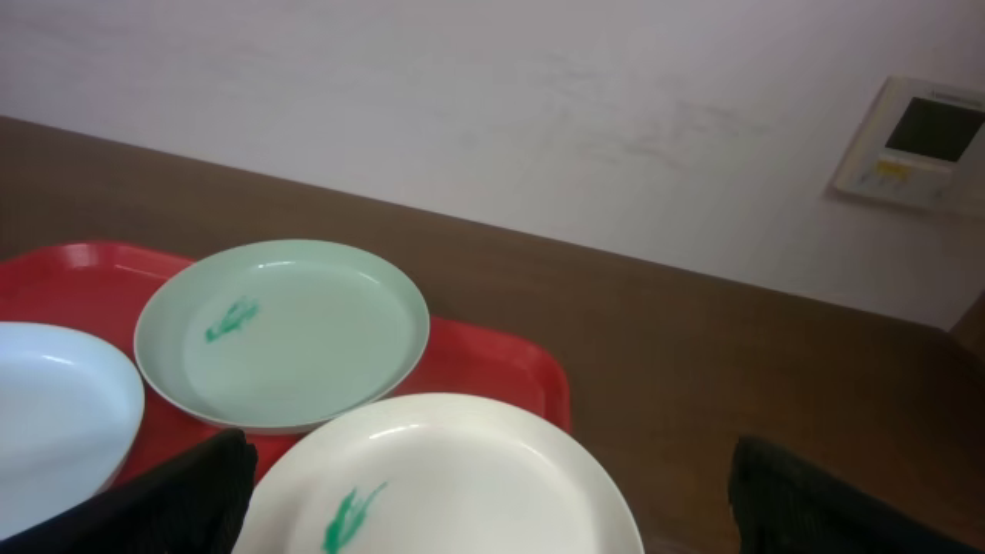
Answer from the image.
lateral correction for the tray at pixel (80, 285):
left
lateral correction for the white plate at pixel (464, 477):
left
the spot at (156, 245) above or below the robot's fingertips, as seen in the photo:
above
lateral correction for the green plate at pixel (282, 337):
left
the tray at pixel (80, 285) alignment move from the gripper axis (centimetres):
31.0 left, then 9.1 down
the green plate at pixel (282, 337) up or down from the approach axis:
down
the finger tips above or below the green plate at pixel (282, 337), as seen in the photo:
below
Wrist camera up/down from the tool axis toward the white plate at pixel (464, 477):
down
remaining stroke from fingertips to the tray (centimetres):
26.3
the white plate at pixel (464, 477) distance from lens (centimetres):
28.2
